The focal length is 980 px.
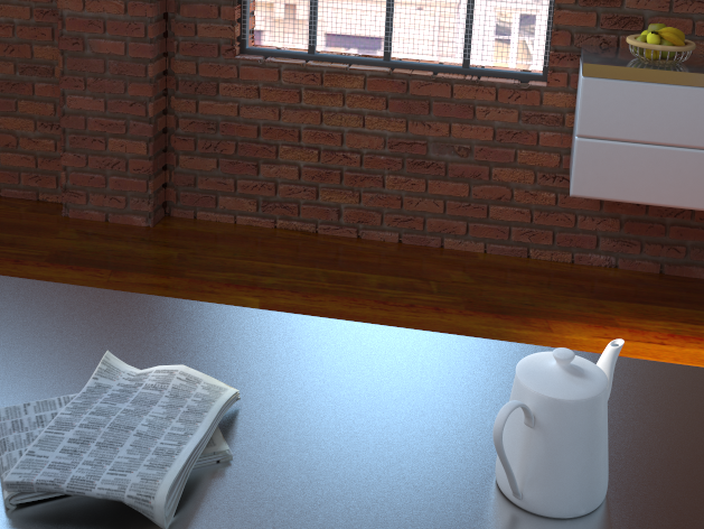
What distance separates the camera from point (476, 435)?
117 centimetres

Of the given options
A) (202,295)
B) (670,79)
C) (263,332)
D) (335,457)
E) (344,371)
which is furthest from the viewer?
(202,295)

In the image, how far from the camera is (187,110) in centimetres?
395

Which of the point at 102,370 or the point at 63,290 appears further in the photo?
the point at 63,290

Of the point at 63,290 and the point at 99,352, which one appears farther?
the point at 63,290

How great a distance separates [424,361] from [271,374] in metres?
0.20

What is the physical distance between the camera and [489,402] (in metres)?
1.24

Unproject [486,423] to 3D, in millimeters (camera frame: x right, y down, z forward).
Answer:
(157, 181, 1196)

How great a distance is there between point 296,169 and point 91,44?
934 mm

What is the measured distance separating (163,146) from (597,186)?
5.71 ft

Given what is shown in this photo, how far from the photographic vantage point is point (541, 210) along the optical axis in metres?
3.82

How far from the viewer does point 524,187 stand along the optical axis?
3800 millimetres

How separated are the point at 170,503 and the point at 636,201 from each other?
2.65m

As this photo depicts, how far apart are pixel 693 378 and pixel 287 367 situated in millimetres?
523

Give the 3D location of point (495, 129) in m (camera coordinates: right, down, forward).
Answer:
(0.55, -0.51, 3.73)

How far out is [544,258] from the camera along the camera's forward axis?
389 cm

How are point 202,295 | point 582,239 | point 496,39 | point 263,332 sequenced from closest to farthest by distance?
point 263,332
point 202,295
point 582,239
point 496,39

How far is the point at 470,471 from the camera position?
1.11 m

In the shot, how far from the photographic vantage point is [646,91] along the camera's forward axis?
127 inches

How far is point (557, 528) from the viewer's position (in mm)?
1033

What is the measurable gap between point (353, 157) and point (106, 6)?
1.11 metres

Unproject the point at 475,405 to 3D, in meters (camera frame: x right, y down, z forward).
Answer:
(0.15, 0.17, 1.23)
